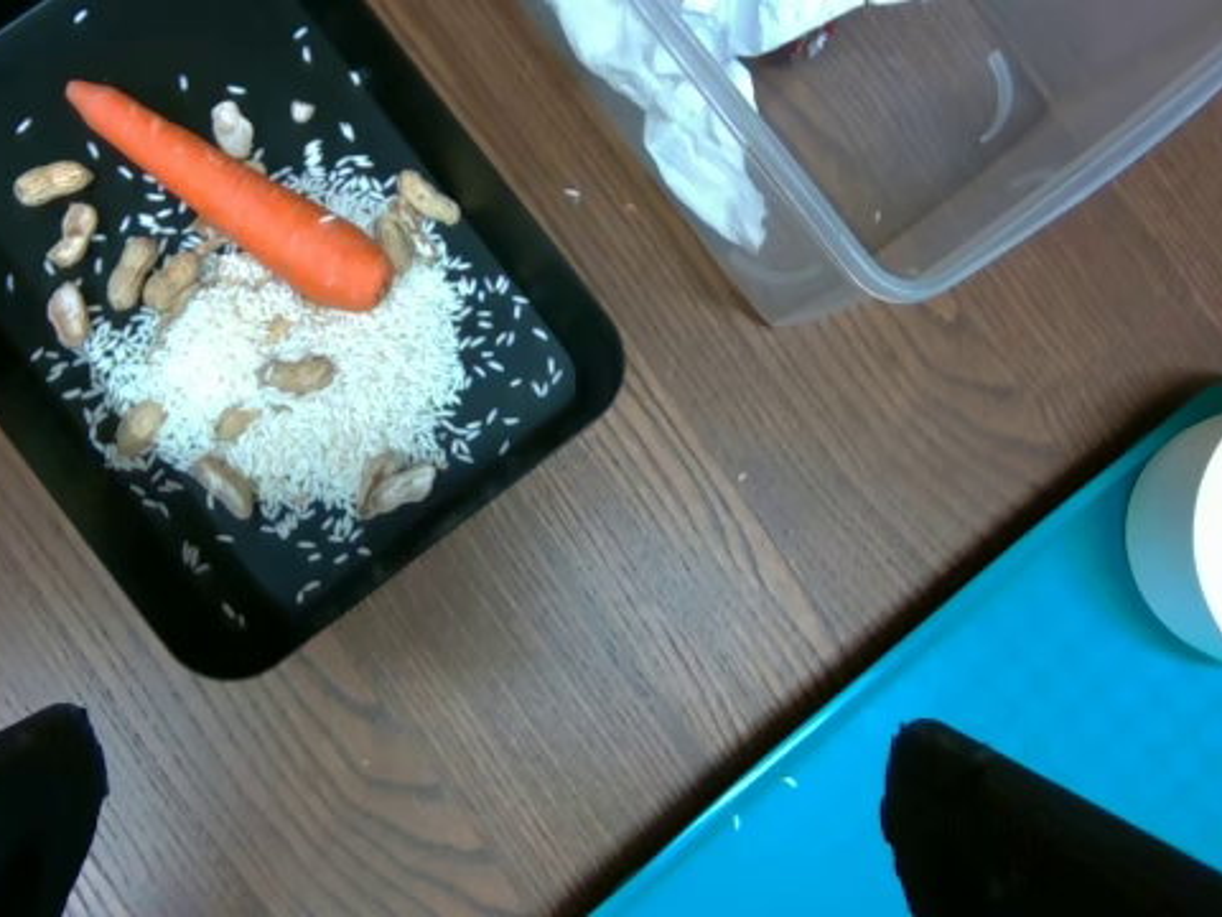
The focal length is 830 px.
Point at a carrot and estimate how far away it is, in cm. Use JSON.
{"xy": [316, 250], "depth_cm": 28.7}
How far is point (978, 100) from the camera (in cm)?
34.4
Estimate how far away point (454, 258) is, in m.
0.320
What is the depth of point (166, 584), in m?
0.297
